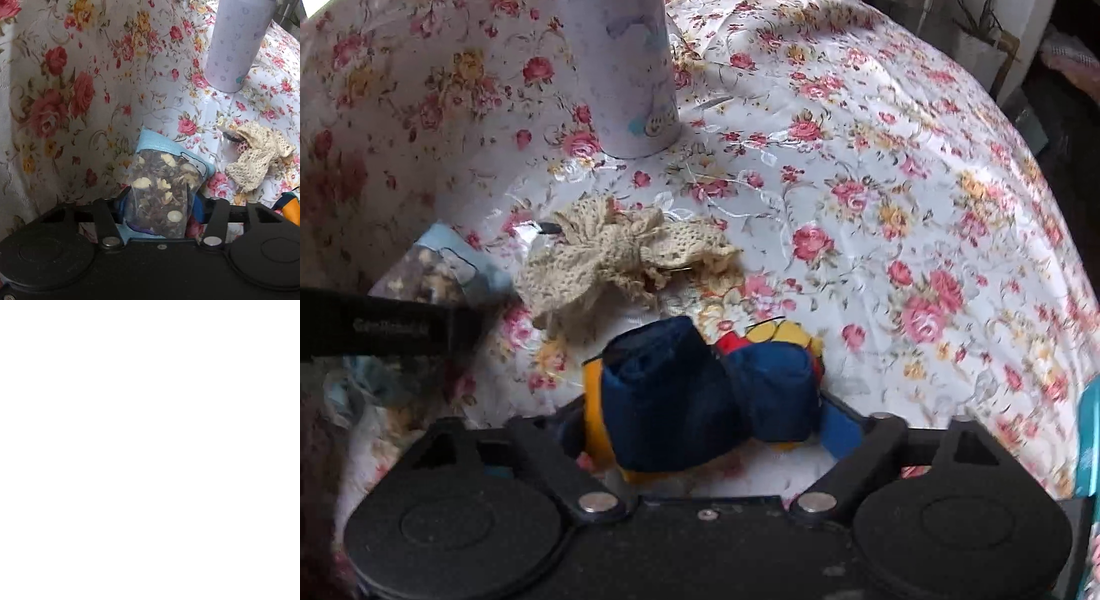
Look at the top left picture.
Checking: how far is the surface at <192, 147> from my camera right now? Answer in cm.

About 18 centimeters from the camera.

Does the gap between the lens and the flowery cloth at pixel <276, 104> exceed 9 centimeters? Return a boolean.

true

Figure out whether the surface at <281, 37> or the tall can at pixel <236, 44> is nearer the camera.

The nearer one is the tall can at pixel <236, 44>.

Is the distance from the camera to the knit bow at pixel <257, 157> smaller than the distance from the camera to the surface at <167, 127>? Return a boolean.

true

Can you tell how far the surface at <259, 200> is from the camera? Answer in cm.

15 centimeters from the camera.

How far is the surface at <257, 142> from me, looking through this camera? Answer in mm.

The camera is 145 millimeters from the surface at <257, 142>.

